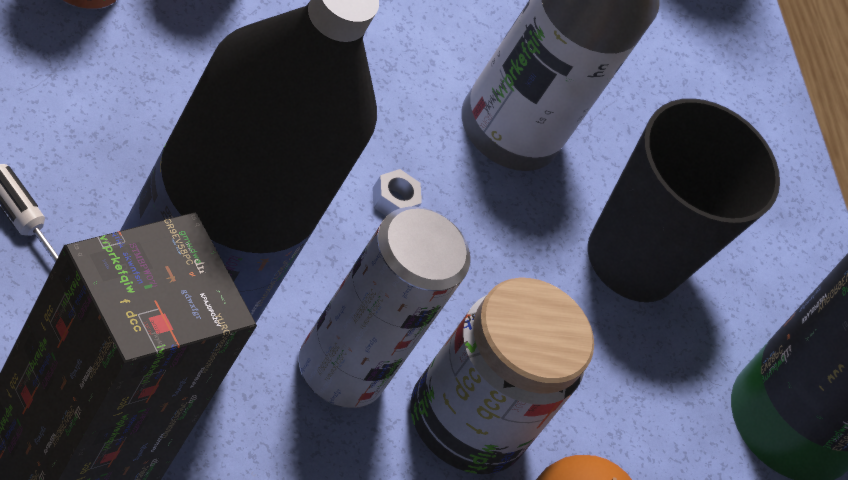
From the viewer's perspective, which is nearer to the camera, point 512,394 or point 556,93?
point 512,394

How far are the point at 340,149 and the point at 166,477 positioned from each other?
0.806ft

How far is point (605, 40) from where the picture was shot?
5.233ft

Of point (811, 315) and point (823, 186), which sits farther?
point (823, 186)

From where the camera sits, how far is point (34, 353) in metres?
1.354

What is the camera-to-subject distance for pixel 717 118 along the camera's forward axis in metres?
1.641

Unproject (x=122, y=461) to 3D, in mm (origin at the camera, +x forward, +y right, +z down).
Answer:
(1385, -152, 112)

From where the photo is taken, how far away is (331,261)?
1.603 m

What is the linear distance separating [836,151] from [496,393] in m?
1.627

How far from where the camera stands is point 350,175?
1644 millimetres

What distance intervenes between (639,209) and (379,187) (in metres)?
0.155

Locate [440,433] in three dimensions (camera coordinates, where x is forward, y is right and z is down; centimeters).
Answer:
(153.4, 0.9, 10.8)

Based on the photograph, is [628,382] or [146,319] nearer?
[146,319]

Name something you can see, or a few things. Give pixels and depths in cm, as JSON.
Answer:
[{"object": "can", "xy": [384, 306], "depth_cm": 146.6}, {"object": "screwdriver", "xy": [22, 208], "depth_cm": 151.9}]

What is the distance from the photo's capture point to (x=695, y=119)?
1.642 metres

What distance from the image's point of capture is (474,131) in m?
1.690

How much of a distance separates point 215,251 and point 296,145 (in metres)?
0.066

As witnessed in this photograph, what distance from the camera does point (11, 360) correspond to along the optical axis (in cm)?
137.7
